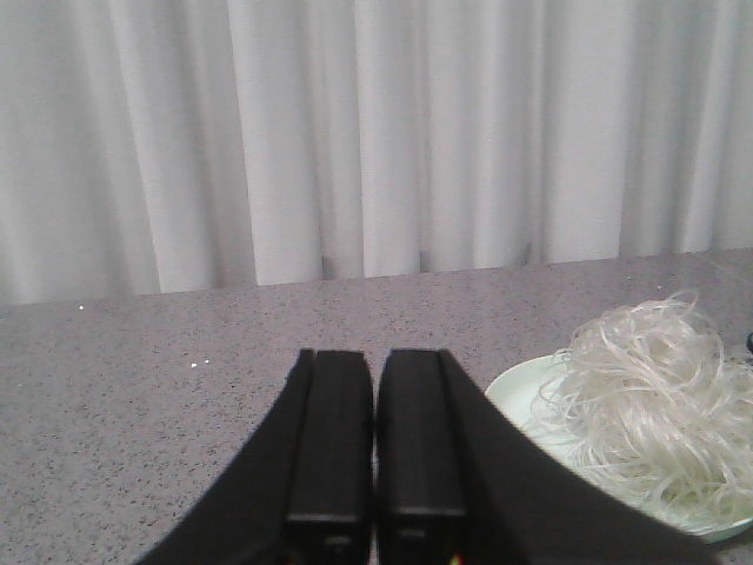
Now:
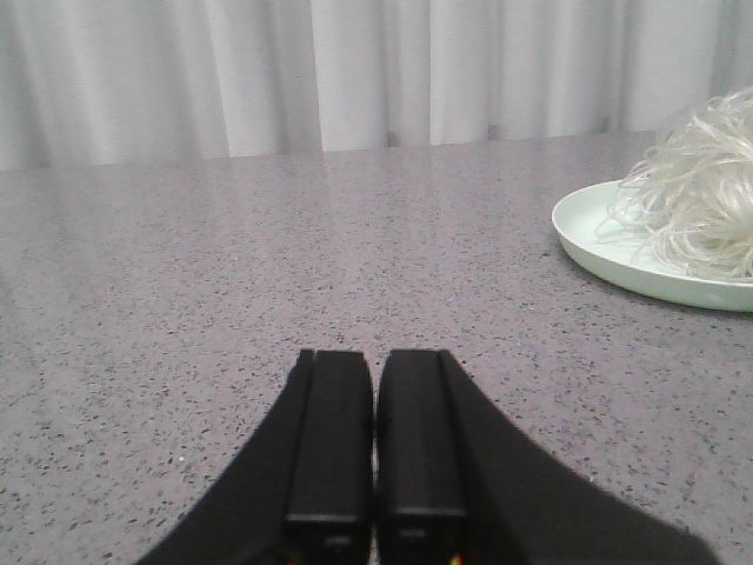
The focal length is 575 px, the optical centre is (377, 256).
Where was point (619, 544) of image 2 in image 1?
on the gripper
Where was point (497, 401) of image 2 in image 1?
out of view
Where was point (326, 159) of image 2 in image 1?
[261, 293]
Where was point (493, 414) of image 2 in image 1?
on the gripper
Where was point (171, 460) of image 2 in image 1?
out of view
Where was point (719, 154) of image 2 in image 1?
[626, 379]
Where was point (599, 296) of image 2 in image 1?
hidden
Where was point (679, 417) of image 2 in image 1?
out of view
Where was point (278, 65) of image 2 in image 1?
[211, 199]
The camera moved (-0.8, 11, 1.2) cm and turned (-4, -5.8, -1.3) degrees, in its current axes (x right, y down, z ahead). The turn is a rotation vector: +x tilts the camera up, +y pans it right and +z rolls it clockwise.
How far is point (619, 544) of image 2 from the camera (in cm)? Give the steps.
Same point in image 1: it moves with the camera, so can't triangulate
Depth by eye ≈ 6.0 cm
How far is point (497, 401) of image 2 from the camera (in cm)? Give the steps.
Same point in image 1: out of view, so can't triangulate
Depth by eye ≈ 24.5 cm
